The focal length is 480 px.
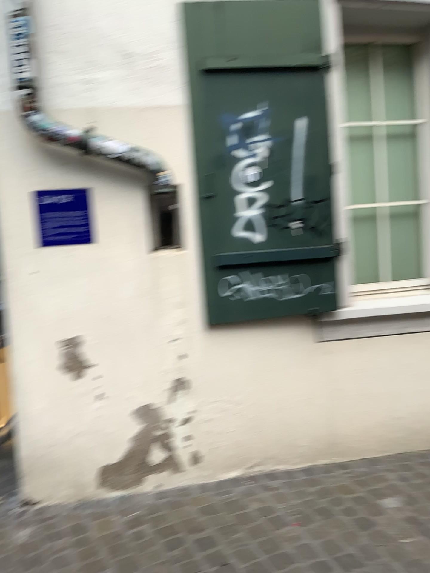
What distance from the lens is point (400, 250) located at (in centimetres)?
313

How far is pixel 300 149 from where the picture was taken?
2539mm

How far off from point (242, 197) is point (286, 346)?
862 millimetres

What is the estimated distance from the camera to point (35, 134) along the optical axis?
2363mm

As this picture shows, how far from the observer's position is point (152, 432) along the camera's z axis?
253 centimetres

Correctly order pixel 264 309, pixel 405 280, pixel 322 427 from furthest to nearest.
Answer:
1. pixel 405 280
2. pixel 322 427
3. pixel 264 309

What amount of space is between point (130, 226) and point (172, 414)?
102cm

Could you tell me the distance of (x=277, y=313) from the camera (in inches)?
102

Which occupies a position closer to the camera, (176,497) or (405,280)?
(176,497)

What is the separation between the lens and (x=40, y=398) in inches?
96.0

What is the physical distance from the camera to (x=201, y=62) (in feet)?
8.02

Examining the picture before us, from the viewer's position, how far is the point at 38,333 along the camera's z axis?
7.98 feet

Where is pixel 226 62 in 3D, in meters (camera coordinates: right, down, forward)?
(0.06, -1.12, 2.46)

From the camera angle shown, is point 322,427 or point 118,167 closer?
point 118,167

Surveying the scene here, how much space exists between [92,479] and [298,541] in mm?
1095

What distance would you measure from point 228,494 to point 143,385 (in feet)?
2.32

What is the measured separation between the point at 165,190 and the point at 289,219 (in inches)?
26.3

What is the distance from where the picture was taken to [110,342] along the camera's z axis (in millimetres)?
2486

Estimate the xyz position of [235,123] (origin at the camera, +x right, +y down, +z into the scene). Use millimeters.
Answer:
(110, -818, 2490)

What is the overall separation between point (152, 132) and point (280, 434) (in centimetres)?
178

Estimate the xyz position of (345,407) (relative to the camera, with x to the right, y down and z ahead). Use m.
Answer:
(0.75, 0.73, 2.75)

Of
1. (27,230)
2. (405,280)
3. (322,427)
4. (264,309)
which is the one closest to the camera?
(27,230)

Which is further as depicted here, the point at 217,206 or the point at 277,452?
the point at 277,452
